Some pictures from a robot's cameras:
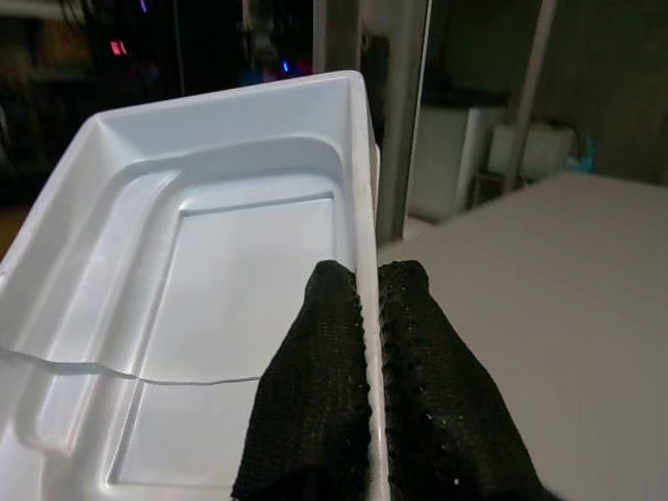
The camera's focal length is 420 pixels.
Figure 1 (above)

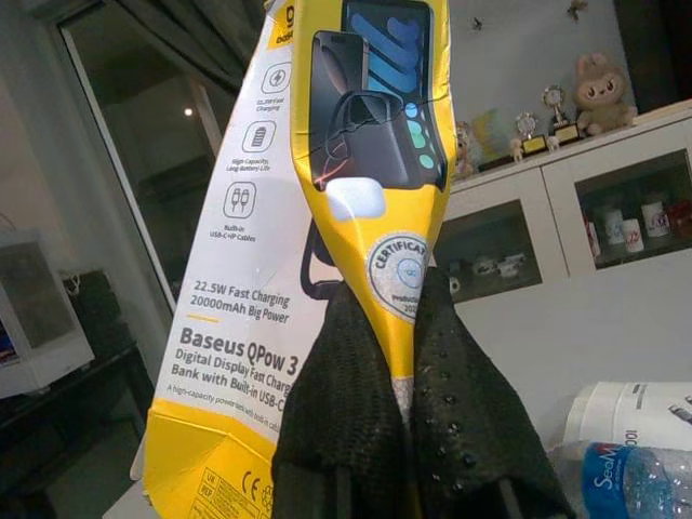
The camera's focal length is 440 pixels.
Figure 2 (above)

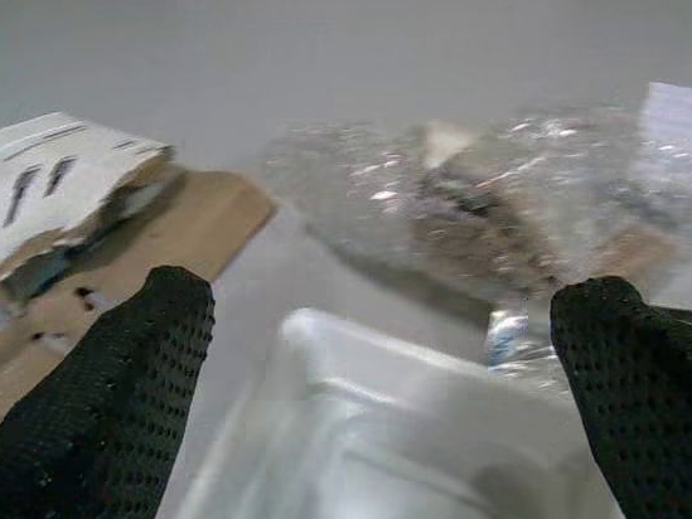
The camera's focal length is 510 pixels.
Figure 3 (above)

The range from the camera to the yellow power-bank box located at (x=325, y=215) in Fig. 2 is 3 inches.
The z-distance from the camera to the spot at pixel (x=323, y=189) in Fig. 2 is 3 inches.
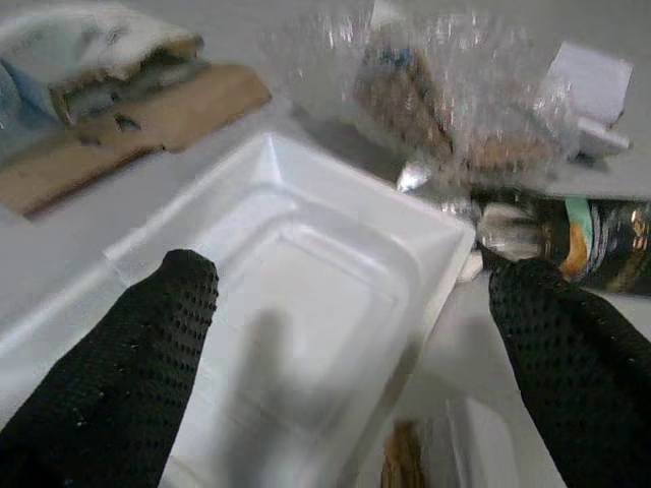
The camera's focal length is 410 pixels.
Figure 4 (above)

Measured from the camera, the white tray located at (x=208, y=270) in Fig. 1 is 6 inches away.
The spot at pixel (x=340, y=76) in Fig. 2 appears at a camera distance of 4 inches.
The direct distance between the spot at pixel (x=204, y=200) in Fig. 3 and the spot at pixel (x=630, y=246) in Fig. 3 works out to 7 inches.
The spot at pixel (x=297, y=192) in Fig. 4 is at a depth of 7 inches.
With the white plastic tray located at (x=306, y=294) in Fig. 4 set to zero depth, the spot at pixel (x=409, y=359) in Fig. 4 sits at -2 inches.
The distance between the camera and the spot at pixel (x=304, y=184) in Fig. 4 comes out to 7 inches.
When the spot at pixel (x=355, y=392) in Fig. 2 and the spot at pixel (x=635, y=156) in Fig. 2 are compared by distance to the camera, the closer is the spot at pixel (x=355, y=392) in Fig. 2.
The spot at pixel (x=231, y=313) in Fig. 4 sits 6 inches from the camera.
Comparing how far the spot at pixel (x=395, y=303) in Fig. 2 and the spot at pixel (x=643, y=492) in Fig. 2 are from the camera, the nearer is the spot at pixel (x=395, y=303) in Fig. 2.
